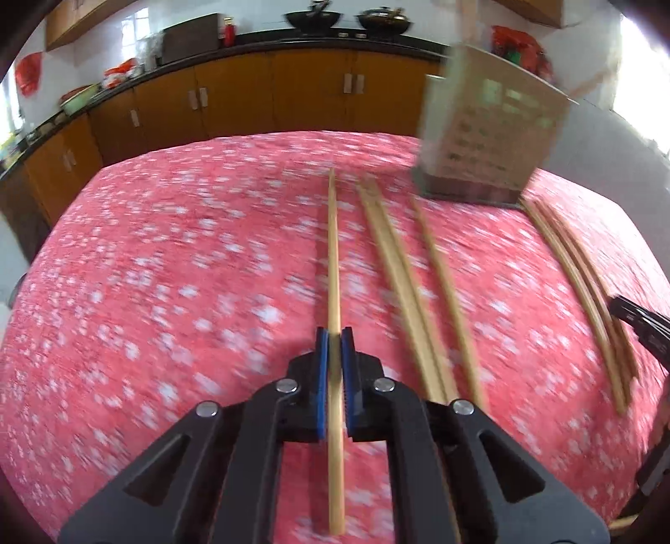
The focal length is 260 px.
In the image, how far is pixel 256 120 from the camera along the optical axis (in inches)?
42.63

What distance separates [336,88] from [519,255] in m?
1.207

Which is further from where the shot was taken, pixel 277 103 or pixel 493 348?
pixel 277 103

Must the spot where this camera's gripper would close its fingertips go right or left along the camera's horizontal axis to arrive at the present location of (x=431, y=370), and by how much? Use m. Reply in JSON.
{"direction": "right", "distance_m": 0.050}

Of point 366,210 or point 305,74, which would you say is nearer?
point 366,210

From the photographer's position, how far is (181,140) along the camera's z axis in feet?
3.502

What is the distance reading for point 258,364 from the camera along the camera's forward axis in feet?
0.392

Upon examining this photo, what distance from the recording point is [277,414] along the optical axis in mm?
65

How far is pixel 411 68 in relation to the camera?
36.42 inches

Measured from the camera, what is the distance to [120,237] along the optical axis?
0.171 meters

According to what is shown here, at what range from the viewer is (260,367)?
0.119 meters

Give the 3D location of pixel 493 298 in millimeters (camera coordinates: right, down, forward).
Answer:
(108, 17, 150)

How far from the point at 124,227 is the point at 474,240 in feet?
1.015

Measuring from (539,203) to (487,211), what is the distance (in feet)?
0.390

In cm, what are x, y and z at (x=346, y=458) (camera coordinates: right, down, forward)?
(0.6, 8.3, 9.3)

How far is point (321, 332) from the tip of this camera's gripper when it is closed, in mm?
19

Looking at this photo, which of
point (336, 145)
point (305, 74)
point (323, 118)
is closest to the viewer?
point (336, 145)

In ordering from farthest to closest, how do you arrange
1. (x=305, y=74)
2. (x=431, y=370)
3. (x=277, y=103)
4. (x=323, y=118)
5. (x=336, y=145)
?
(x=323, y=118) > (x=277, y=103) > (x=305, y=74) > (x=336, y=145) > (x=431, y=370)

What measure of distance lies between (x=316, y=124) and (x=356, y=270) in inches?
49.18

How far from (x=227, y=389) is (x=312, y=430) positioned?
6.5 cm

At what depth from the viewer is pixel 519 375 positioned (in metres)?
0.116

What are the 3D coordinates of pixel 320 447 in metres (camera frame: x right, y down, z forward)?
(-0.006, 0.078, 0.096)

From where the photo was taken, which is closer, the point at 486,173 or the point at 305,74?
the point at 486,173

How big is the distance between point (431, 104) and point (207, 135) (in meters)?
1.311

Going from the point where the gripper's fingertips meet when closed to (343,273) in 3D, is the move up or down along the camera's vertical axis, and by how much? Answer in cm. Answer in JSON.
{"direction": "up", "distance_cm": 3.5}

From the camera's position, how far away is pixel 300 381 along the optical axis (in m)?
0.083

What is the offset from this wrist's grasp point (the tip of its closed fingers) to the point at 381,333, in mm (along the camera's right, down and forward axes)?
(26, -3, 3)
